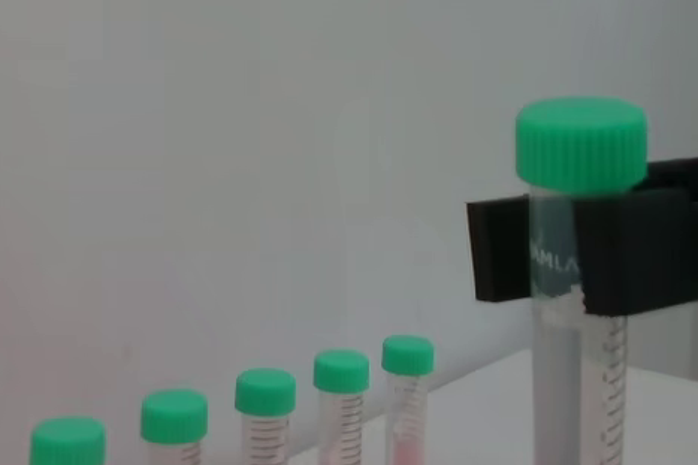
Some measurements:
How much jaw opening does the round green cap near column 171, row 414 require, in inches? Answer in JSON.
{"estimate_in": 0.8}
